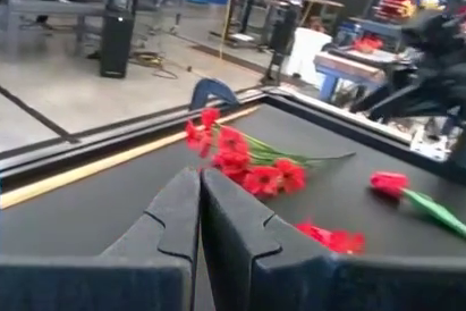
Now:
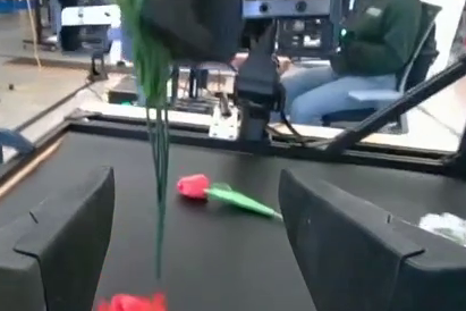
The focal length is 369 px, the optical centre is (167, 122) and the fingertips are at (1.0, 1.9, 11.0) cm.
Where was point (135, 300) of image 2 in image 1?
[330, 233]
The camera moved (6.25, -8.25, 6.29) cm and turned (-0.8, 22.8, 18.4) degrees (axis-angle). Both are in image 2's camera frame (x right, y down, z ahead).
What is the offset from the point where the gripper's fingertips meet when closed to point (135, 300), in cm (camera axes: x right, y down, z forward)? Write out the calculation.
Same point in image 1: (330, 233)
Lens distortion: small
With the camera's turn undone = (330, 233) rotated by (0.8, -22.8, -18.4) degrees = (198, 188)
Disparity in y = 188 - 300 = -112 px
Pixels from centre = 188 - 122 = 66 px
Depth = (focal length × move down - pixels from centre × move ahead) / disparity = (369 × (-8.25) - 66 × 6.29) / (-112) = (-3044.25 - 415.14) / (-112) = -3459.39 / (-112) = 30.9 cm
Right of the camera = (x - centre x) × depth / focal length = (135 - 167) × 30.9 / 369 = -2.7 cm
Down from the camera = (y - centre y) × depth / focal length = (300 - 122) × 30.9 / 369 = 14.9 cm
Offset = (right, down, depth) - fingertips = (-2.7, 14.9, 30.9) - (1.0, 1.9, 11.0) = (-3.7, 13.0, 19.9) cm
Between the fingers? no
